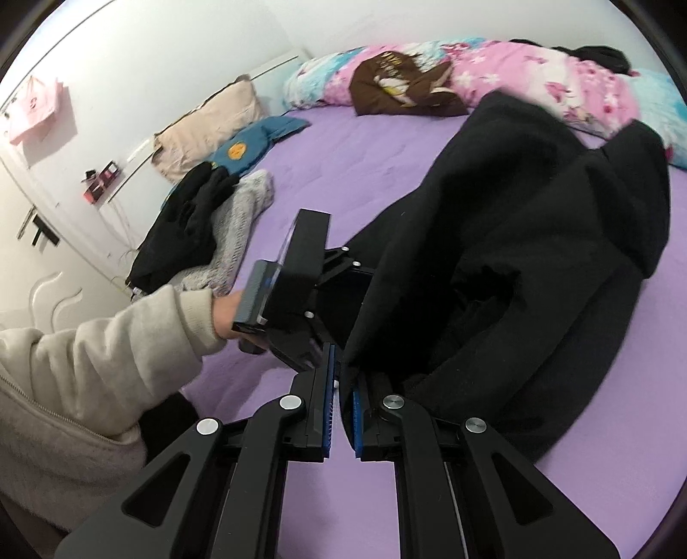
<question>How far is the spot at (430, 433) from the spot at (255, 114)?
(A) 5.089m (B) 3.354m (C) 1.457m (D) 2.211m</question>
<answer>C</answer>
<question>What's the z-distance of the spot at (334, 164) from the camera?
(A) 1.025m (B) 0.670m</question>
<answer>B</answer>
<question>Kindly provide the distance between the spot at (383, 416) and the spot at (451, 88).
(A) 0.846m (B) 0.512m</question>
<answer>A</answer>
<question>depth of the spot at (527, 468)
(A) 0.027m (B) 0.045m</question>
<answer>B</answer>
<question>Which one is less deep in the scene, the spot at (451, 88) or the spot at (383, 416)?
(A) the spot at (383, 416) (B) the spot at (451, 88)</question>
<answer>A</answer>
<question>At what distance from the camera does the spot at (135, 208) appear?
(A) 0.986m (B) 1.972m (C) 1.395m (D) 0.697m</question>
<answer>A</answer>
